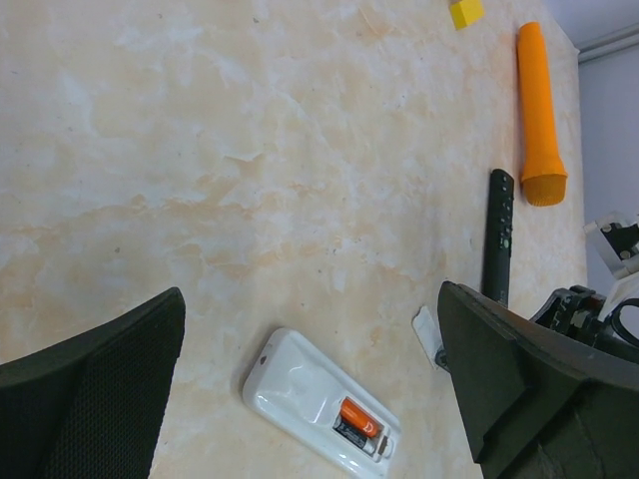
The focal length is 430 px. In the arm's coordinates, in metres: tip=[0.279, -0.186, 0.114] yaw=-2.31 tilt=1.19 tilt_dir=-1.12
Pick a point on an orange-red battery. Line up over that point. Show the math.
Orange-red battery: pixel (352, 414)
Where the gripper would land: (184, 300)
Gap right in the image ~ 0.110 m
Gap up in the image ~ -0.069 m
Image right, in the arm's axes = (cos(yaw), sin(yaw)) = (cos(-2.31), sin(-2.31)) = (-0.674, -0.739)
Image up, in the arm's axes = (-sin(yaw), cos(yaw)) = (0.739, -0.674)
Move = gap right * image right + gap up * image up = 0.110 * (-0.674, -0.739) + (-0.069) * (0.739, -0.674) = (-0.125, -0.035) m
New position = tip + move = (0.279, -0.186) + (-0.125, -0.035) = (0.154, -0.221) m
Distance to move = sqrt((-0.125)**2 + (-0.035)**2) = 0.130 m
Lined up already (within 0.02 m)? 0.130 >= 0.02, so no
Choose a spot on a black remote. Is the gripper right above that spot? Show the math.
Black remote: pixel (499, 202)
Where the gripper would land: (184, 300)
Gap right in the image ~ 0.339 m
Gap up in the image ~ 0.112 m
Image right, in the arm's axes = (cos(yaw), sin(yaw)) = (cos(-2.31), sin(-2.31)) = (-0.674, -0.739)
Image up, in the arm's axes = (-sin(yaw), cos(yaw)) = (0.739, -0.674)
Move = gap right * image right + gap up * image up = 0.339 * (-0.674, -0.739) + 0.112 * (0.739, -0.674) = (-0.146, -0.326) m
New position = tip + move = (0.279, -0.186) + (-0.146, -0.326) = (0.133, -0.512) m
Distance to move = sqrt((-0.146)**2 + (-0.326)**2) = 0.357 m
Lined up (within 0.02 m)? 0.357 >= 0.02, so no
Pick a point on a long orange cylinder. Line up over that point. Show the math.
Long orange cylinder: pixel (544, 172)
Where the gripper would land: (184, 300)
Gap right in the image ~ 0.410 m
Gap up in the image ~ 0.156 m
Image right, in the arm's axes = (cos(yaw), sin(yaw)) = (cos(-2.31), sin(-2.31)) = (-0.674, -0.739)
Image up, in the arm's axes = (-sin(yaw), cos(yaw)) = (0.739, -0.674)
Move = gap right * image right + gap up * image up = 0.410 * (-0.674, -0.739) + 0.156 * (0.739, -0.674) = (-0.161, -0.408) m
New position = tip + move = (0.279, -0.186) + (-0.161, -0.408) = (0.118, -0.594) m
Distance to move = sqrt((-0.161)**2 + (-0.408)**2) = 0.439 m
Lined up already (within 0.02 m)? 0.439 >= 0.02, so no
